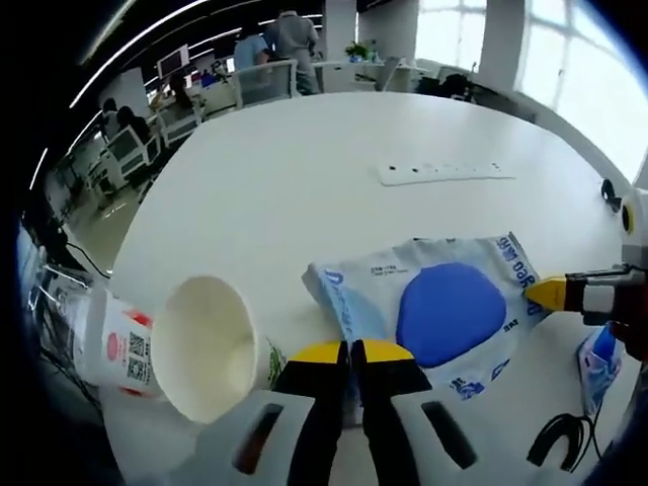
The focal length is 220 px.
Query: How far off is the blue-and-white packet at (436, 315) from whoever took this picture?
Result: ~14.7 cm
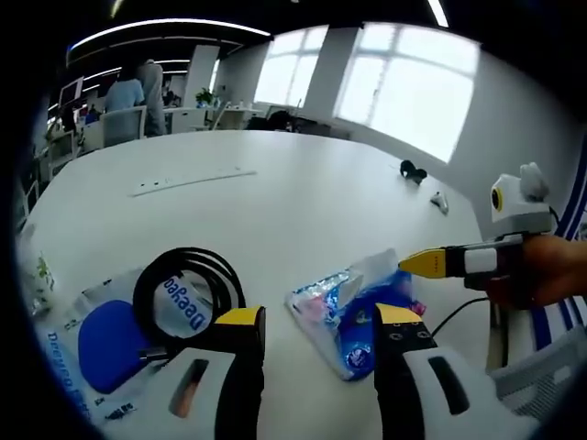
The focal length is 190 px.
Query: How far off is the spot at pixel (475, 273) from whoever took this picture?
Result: ~12.6 cm
